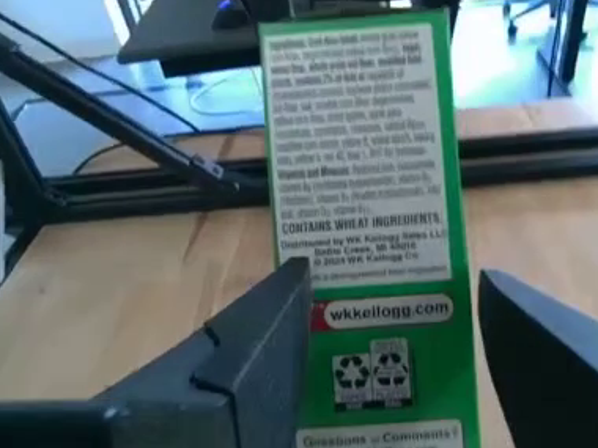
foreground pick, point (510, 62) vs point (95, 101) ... point (95, 101)
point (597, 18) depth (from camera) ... 289.0 cm
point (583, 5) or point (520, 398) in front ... point (520, 398)
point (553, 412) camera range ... 7.2 cm
